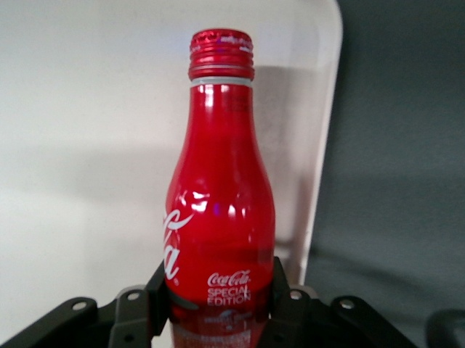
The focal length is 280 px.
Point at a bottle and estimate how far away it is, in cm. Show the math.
Pixel: (219, 224)
Edge pixels: (168, 188), (269, 188)
Size in the image = 269 - 168 = 101 px
Actual size ≈ 4.2 cm
Depth = focal length · actual size / size in the image = 280 · 4.2 / 101 = 11.6 cm
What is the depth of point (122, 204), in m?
0.184
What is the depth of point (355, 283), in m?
0.165
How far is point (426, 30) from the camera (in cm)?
14.6
